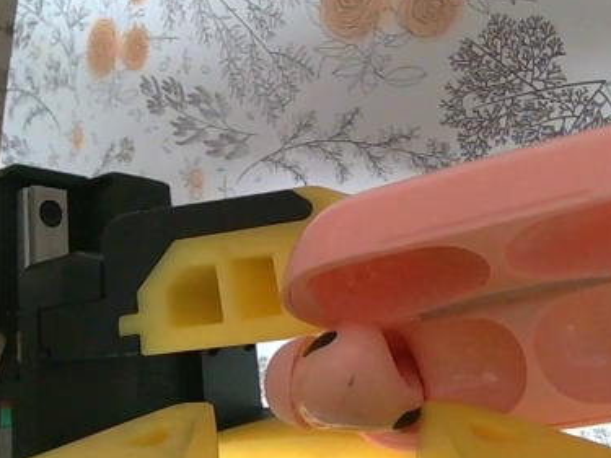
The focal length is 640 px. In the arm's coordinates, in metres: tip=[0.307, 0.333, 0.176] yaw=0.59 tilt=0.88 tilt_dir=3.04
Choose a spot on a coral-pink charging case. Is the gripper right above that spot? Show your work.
Coral-pink charging case: pixel (558, 259)
Going straight down, the gripper lands at: (319, 429)
Offset right in the picture ≈ 0.031 m
Offset up in the picture ≈ 0.024 m
Picture right, in the arm's axes = (cos(yaw), sin(yaw)) = (cos(0.59), sin(0.59)) = (0.831, 0.556)
Picture up, in the arm's axes = (-sin(yaw), cos(yaw)) = (-0.556, 0.831)
Move = offset right × picture right + offset up × picture up = 0.031 × (0.831, 0.556) + 0.024 × (-0.556, 0.831) = (0.012, 0.037) m
New position = tip + move = (0.307, 0.333) + (0.012, 0.037) = (0.319, 0.370) m
Distance to move = √(0.012² + 0.037²) = 0.039 m
Lined up (within 0.02 m)? 0.039 ≥ 0.02, so no
